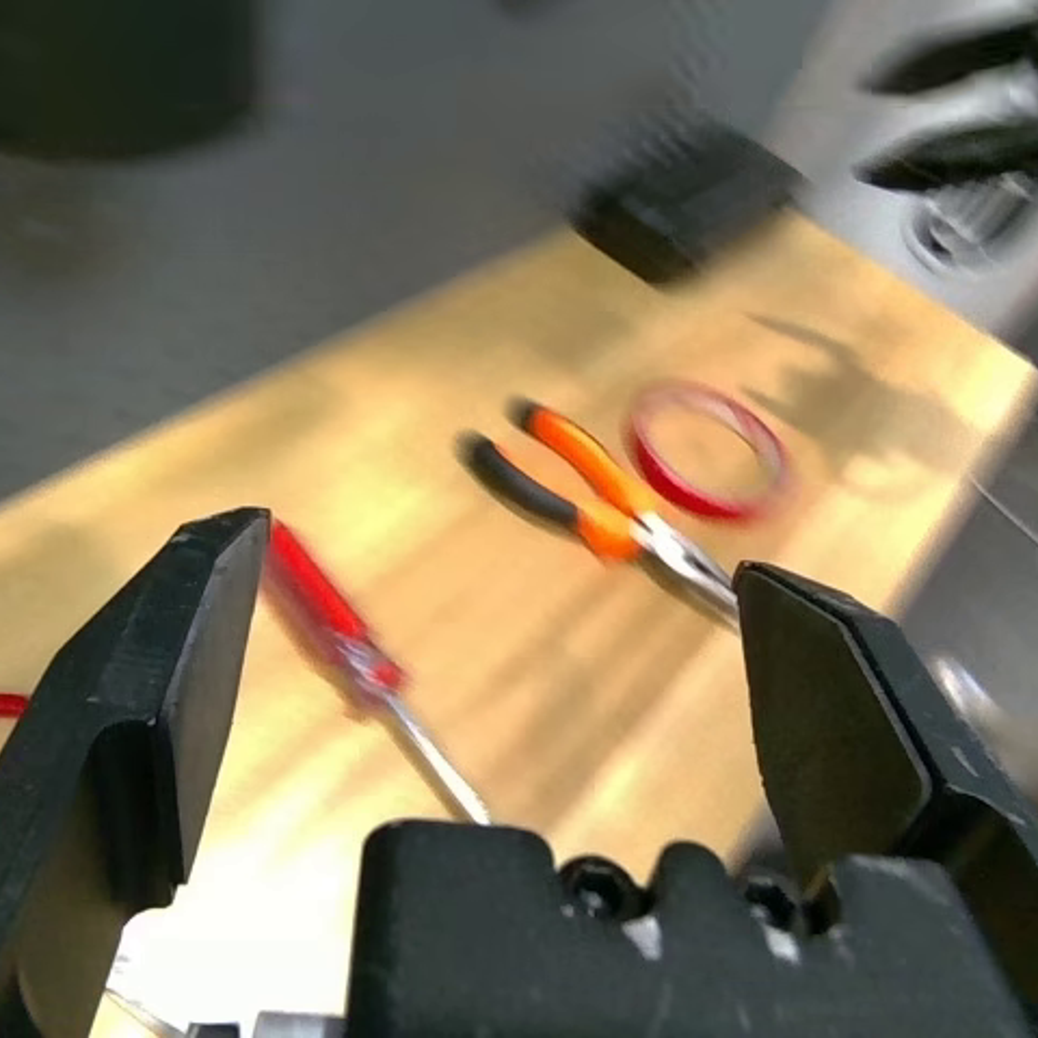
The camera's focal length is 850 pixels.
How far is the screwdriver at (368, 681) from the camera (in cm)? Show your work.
Real span: about 2.0 cm
Opposite edges: (349, 697), (393, 662)
Apparent span = sqrt((393 - 349)^2 + (697 - 662)^2) = 56 px
Distance = focal length * real span / apparent span = 850 * 2.0 / 56 = 30.4 cm
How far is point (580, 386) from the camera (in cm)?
45.8
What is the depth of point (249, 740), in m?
0.30
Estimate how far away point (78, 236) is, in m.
0.28
